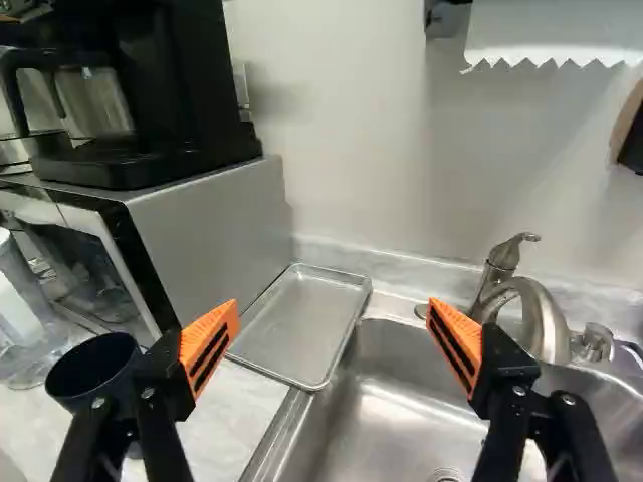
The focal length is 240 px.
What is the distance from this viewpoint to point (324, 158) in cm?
57.8

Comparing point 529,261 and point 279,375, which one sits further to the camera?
point 529,261

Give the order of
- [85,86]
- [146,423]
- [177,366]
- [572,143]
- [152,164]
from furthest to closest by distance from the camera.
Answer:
[572,143] → [85,86] → [152,164] → [177,366] → [146,423]

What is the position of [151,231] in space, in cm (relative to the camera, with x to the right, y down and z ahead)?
(-22.8, -2.4, 30.2)

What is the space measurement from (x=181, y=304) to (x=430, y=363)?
1.692 feet

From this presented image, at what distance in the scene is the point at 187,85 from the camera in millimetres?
342

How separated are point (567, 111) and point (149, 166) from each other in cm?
65.6

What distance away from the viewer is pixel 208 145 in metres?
0.39

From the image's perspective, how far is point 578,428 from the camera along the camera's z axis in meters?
0.09

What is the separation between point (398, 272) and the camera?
0.62 m

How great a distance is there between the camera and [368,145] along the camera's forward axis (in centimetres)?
52.9

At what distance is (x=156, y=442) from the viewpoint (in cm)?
8.5

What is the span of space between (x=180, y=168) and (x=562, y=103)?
0.63 meters

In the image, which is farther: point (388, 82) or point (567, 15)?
point (388, 82)

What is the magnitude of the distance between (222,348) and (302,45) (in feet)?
1.90

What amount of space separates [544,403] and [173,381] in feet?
0.55

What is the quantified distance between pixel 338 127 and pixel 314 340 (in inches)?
18.24

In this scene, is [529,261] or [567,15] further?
[529,261]

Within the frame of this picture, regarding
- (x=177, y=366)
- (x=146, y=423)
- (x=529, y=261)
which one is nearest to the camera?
(x=146, y=423)

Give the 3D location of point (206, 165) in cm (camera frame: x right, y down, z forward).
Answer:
(-20.7, -14.2, 39.7)

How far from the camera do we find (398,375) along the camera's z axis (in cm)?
58.2

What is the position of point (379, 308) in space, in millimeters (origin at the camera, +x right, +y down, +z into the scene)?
(115, 139, 570)

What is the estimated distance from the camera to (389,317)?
1.791 feet
